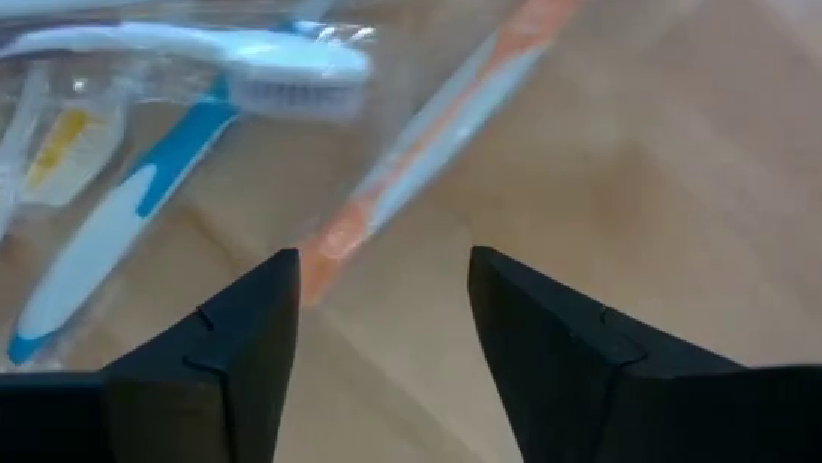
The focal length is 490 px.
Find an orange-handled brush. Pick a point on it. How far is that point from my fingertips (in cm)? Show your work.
Where the fingertips would meet: pixel (397, 273), depth ~ 10.9 cm
Orange-handled brush: pixel (449, 113), depth ~ 11.8 cm
Forward = object depth - fingertip depth = 11.8 - 10.9 = 0.9 cm
Right of the fingertips ~ 1.4 cm
Down from the fingertips ~ -3.7 cm
Total distance = sqrt(forward**2 + right**2 + down**2) = sqrt(0.9**2 + 1.4**2 + (-3.7)**2) = 4.1 cm
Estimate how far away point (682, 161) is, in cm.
12.1
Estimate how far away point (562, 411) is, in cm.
7.2
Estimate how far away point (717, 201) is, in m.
0.121
